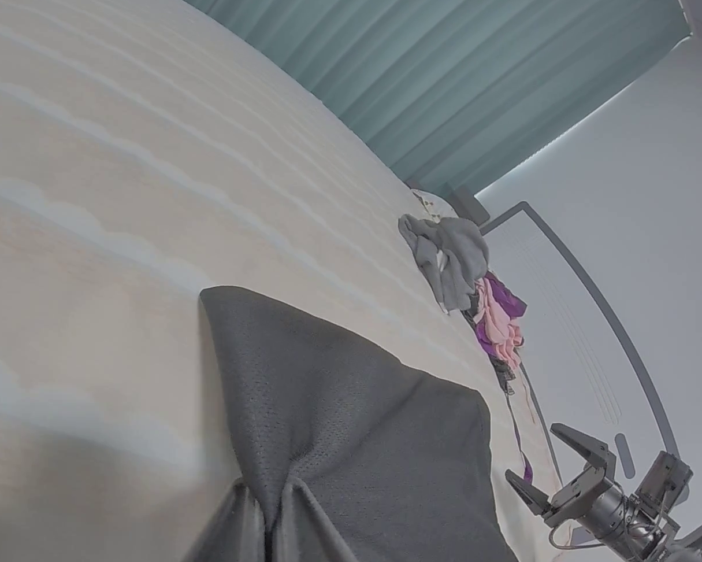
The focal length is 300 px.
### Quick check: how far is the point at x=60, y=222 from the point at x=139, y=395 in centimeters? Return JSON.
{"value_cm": 8.0}

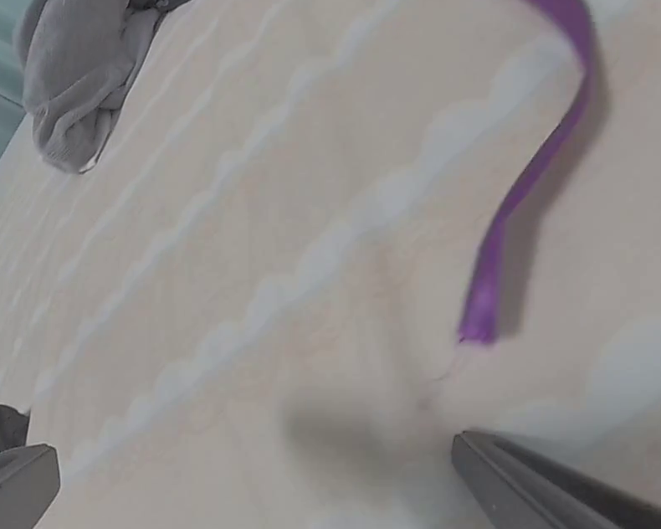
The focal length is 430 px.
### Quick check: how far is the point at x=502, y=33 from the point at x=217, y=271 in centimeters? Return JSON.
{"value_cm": 13.3}

